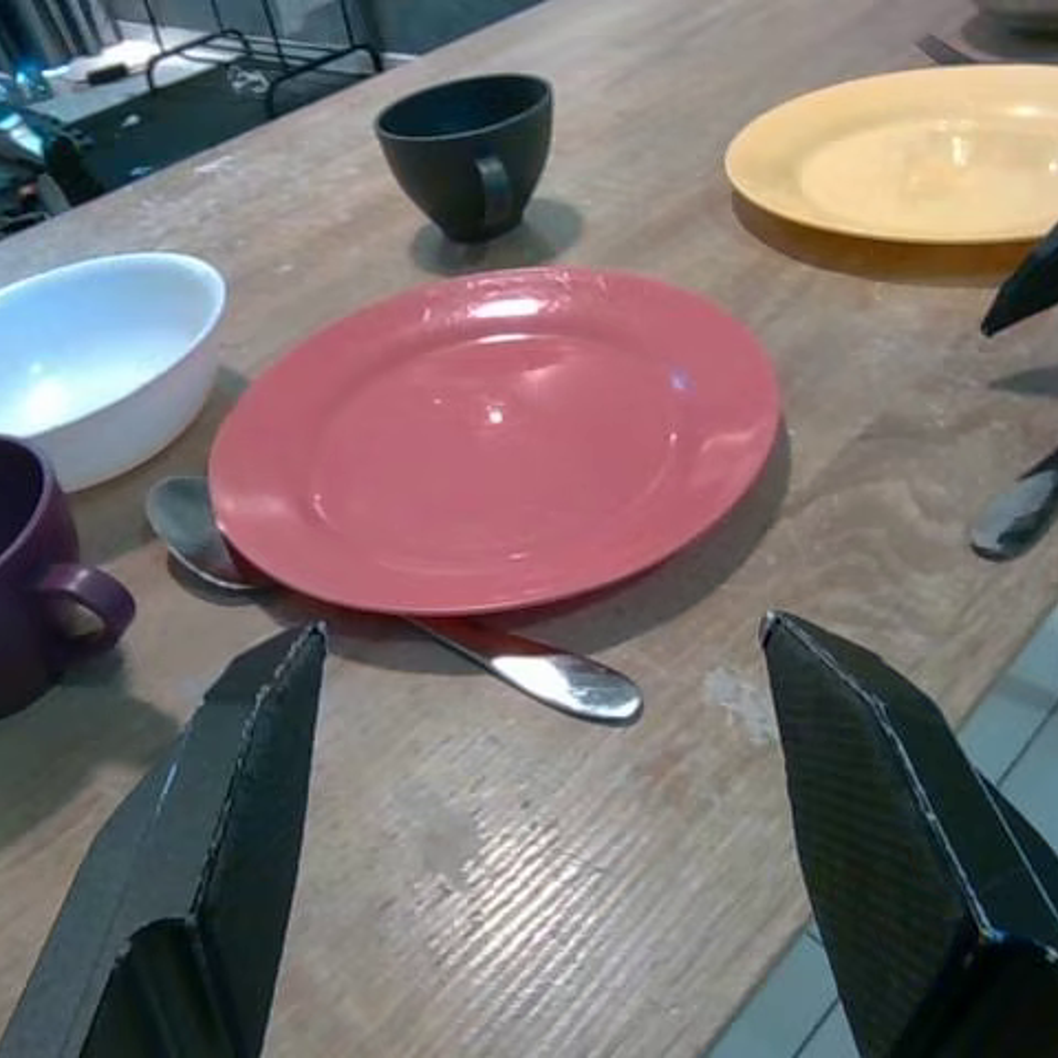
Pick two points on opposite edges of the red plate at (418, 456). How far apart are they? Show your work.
Physical size ≈ 20.7 cm
Edge pixels: (215, 493), (776, 391)
Size in pixels = sqrt((776 - 215)^2 + (493 - 391)^2) = 570 px
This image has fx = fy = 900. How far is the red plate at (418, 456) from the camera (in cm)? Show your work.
Distance from the camera = focal length * physical size / size in pixels = 900 * 20.7 / 570 = 32.7 cm
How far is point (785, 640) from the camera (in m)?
0.105
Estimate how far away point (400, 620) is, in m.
0.289
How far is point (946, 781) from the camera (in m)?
0.075
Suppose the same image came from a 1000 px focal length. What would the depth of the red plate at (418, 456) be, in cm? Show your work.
Distance from the camera = focal length * physical size / size in pixels = 1000 * 20.7 / 570 = 36.3 cm
